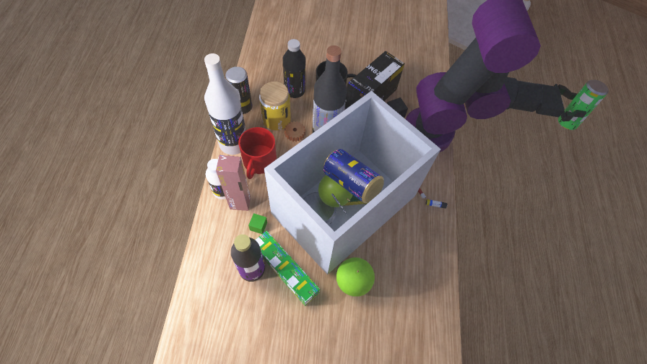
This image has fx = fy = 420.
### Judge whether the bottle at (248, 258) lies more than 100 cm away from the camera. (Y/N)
N

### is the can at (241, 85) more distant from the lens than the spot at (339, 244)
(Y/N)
Y

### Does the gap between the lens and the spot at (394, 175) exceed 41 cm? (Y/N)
Y

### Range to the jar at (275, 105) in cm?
102.5 cm

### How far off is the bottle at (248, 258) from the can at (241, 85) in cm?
45.4 cm

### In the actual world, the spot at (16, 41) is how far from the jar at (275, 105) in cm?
187.8 cm

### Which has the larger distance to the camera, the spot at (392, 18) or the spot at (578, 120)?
the spot at (392, 18)

